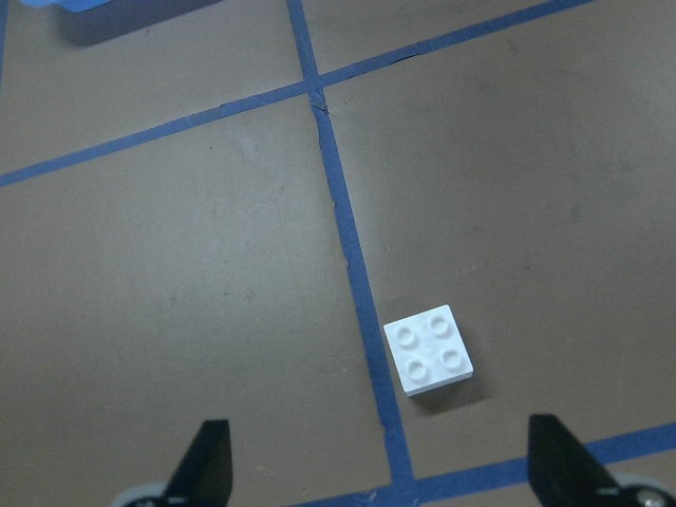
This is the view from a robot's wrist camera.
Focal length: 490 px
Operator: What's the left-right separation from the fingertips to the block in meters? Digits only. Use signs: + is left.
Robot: -0.028
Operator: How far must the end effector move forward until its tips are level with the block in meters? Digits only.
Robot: 0.062
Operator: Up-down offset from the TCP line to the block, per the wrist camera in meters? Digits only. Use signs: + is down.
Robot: -0.008
